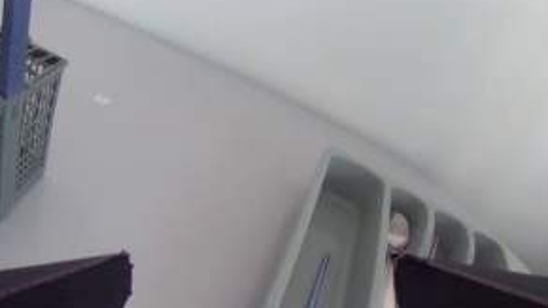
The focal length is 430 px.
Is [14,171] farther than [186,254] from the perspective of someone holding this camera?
No

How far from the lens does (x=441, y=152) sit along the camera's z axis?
2.488 ft

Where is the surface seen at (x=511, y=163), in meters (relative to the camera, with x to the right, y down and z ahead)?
(0.456, 0.018, 0.739)

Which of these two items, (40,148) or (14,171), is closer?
(14,171)

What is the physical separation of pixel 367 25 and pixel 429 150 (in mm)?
258

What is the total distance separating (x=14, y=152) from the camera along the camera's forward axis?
27.5 centimetres

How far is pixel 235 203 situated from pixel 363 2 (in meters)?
0.416

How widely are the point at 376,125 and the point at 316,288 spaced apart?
43.3 centimetres

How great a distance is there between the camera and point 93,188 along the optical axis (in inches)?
15.11

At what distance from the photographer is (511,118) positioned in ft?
2.305

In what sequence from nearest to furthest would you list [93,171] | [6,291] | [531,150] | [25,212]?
[6,291], [25,212], [93,171], [531,150]

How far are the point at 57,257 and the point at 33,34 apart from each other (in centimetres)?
43.0

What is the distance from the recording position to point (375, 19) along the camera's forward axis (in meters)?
0.680

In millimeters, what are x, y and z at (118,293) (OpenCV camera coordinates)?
(-36, 32, 91)

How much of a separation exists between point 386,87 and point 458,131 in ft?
0.520

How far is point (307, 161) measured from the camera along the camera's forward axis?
1.974 ft

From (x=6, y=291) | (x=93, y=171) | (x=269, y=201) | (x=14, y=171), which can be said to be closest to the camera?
(x=6, y=291)

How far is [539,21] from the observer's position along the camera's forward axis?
617mm

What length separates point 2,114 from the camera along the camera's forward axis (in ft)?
0.783

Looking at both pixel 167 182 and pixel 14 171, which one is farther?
pixel 167 182

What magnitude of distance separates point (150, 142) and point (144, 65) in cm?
20.8

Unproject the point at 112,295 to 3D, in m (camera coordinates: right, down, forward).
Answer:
(-0.036, 0.032, 0.087)

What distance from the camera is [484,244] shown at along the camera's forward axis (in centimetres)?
51.7
